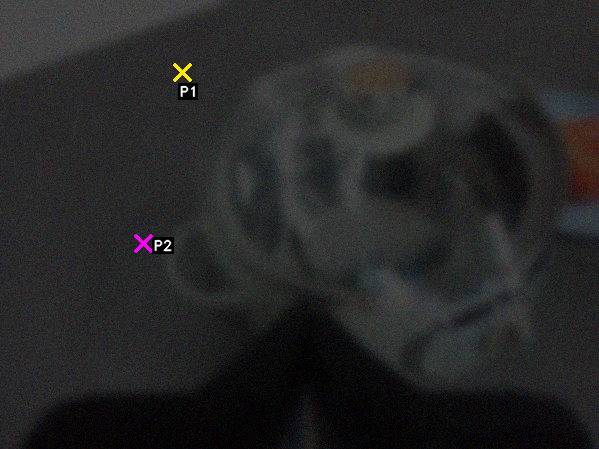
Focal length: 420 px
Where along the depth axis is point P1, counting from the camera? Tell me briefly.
61.4 centimeters.

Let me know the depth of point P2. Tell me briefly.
Depth: 43.3 centimeters.

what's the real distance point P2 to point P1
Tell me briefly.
Around 30.0 centimeters.

